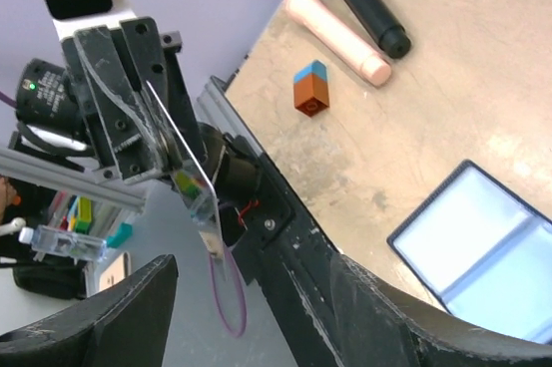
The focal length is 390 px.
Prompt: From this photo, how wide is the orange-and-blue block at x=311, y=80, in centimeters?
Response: 4.2 cm

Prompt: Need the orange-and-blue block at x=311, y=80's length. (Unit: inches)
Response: 2.5 in

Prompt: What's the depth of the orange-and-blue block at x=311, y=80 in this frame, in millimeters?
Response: 482 mm

